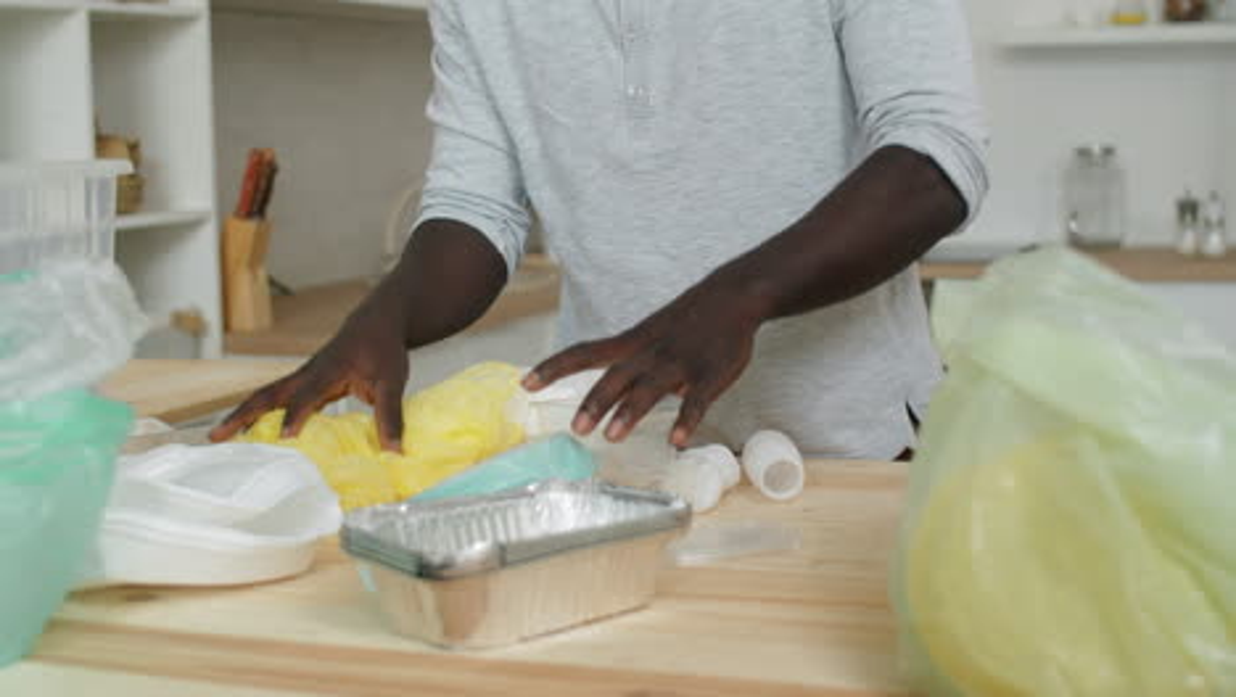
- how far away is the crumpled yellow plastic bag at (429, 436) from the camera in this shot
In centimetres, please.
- 200.3 centimetres
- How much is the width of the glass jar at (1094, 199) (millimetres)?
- 110 millimetres
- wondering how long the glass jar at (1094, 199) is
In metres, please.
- 0.181 metres
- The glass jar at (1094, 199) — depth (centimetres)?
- 429.3 centimetres
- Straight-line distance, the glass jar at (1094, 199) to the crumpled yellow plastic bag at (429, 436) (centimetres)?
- 253.1 centimetres
